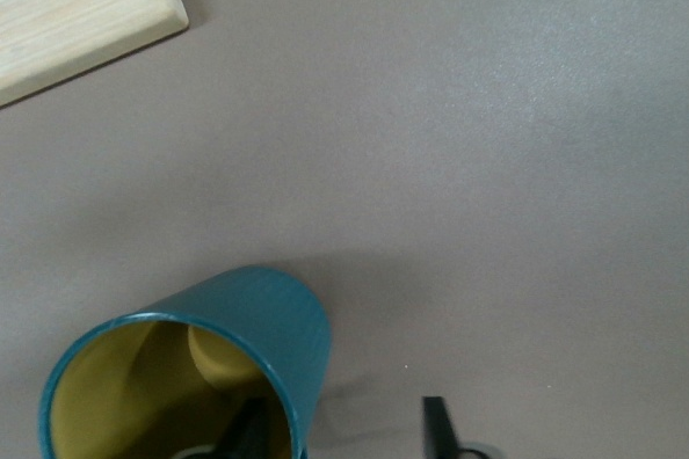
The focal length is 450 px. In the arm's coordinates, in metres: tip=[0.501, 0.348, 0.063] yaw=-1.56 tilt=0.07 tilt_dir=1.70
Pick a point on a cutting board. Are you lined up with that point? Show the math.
Cutting board: at (65, 23)
Spot straight below the gripper: (359, 362)
Error right in the image: about -0.122 m
Error up in the image: about 0.155 m
Image right, in the arm's axes = (cos(yaw), sin(yaw)) = (cos(-1.56), sin(-1.56)) = (0.011, -1.000)
Image up, in the arm's axes = (-sin(yaw), cos(yaw)) = (1.000, 0.011)
Move = error right * image right + error up * image up = -0.122 * (0.011, -1.000) + 0.155 * (1.000, 0.011) = (0.154, 0.124) m
New position = tip + move = (0.501, 0.348) + (0.154, 0.124) = (0.655, 0.472) m
Distance to move = sqrt(0.154^2 + 0.124^2) = 0.198 m
Lined up (within 0.02 m)? 0.198 >= 0.02, so no
